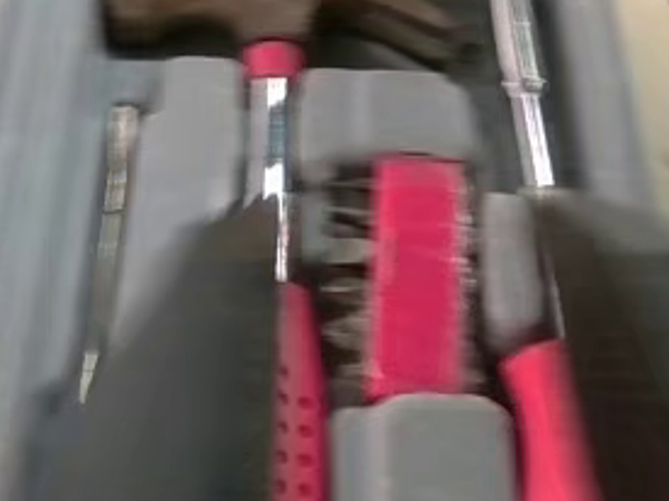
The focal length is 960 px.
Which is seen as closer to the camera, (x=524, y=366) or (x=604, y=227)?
(x=604, y=227)

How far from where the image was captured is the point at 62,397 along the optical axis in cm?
15.6

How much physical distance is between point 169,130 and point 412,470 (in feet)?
0.24

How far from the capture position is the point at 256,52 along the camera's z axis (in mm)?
187

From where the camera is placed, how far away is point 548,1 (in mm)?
197

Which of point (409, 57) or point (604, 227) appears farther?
point (409, 57)

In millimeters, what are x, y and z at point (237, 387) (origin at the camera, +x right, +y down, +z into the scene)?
(-7, 10, 69)

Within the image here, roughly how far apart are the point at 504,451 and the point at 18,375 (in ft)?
0.25

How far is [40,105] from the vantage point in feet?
0.57

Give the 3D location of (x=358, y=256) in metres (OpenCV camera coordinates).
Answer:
(0.004, 0.001, 0.172)

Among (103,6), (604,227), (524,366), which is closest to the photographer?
(604,227)

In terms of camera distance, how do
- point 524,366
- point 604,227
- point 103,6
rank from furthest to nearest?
point 103,6
point 524,366
point 604,227

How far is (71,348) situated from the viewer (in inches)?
6.28

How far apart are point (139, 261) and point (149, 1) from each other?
2.30 inches

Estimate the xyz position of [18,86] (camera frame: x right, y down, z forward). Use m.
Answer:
(-0.059, -0.031, 0.177)

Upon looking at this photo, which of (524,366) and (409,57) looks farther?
(409,57)

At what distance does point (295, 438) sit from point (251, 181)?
0.05 m

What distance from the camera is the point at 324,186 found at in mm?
178

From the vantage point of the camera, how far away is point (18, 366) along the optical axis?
154 millimetres

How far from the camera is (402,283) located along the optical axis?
6.55 inches

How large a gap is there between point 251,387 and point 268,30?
13.1 cm

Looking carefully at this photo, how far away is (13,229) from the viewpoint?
16.4cm

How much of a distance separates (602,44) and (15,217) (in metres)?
0.12
